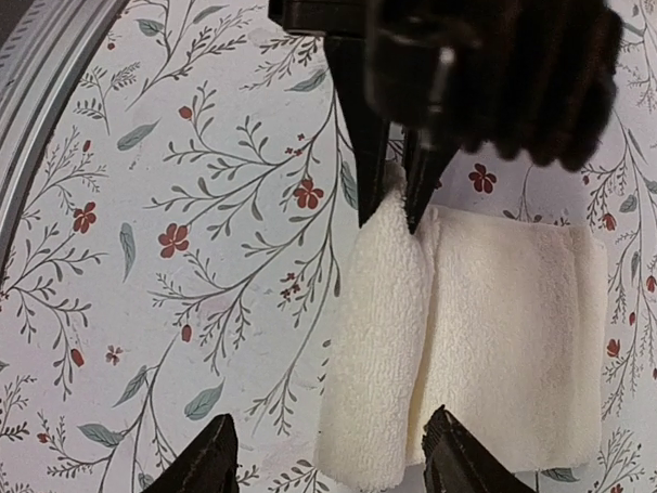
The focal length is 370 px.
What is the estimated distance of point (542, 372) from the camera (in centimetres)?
15.8

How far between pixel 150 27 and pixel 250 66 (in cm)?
9.8

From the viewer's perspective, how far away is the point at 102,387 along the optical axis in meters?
0.16

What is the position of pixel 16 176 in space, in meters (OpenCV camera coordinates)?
(-0.215, -0.048, 0.189)

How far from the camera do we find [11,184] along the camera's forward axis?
18.7 cm

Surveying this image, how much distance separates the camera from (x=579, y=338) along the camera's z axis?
161 millimetres

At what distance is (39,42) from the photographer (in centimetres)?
21.7

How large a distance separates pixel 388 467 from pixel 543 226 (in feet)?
0.48

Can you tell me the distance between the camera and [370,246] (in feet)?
0.48

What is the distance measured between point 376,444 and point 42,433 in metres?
0.19

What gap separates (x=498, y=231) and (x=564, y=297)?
0.170ft

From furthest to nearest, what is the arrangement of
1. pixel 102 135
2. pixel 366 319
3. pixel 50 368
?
pixel 102 135, pixel 50 368, pixel 366 319

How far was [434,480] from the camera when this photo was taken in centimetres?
8.4

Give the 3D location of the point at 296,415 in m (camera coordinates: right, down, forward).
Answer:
(-0.015, 0.079, 0.161)

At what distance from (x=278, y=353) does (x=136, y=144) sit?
0.476ft

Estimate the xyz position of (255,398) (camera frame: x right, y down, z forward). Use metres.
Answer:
(-0.034, 0.072, 0.163)

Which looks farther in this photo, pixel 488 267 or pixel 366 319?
pixel 488 267

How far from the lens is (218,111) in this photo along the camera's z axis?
0.20 metres

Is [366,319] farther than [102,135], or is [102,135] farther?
[102,135]

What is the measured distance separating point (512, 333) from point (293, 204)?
127 millimetres

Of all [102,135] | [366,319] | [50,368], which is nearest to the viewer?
[366,319]

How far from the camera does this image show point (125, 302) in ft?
0.56

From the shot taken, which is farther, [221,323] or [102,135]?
[102,135]
